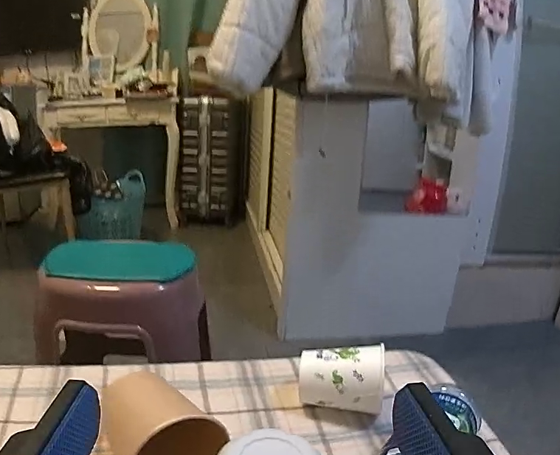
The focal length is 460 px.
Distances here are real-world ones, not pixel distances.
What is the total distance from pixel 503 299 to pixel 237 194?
1535 millimetres

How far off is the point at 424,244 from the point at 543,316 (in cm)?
76.4

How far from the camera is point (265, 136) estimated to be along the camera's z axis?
2.095m

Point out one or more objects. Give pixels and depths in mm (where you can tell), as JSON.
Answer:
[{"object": "brown paper cup", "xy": [163, 445]}, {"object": "purple stool", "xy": [119, 301], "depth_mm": 761}]

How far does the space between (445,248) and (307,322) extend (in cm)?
52.2

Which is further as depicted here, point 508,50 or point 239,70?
point 508,50

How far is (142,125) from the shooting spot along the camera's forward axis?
2465 millimetres

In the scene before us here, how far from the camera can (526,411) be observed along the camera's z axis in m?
1.140

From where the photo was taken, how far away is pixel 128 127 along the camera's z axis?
247.1 cm

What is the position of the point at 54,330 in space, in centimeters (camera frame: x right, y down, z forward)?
(-42.3, 18.8, 76.5)

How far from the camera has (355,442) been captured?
386 millimetres

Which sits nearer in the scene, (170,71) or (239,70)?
(239,70)

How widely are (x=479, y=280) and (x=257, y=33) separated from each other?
3.806 feet

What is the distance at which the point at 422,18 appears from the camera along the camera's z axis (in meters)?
0.981

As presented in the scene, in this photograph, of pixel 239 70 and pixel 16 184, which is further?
pixel 16 184

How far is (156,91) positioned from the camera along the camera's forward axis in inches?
88.46

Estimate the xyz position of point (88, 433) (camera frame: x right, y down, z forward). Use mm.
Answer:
(-46, 49, 94)

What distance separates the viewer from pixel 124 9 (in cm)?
234.1
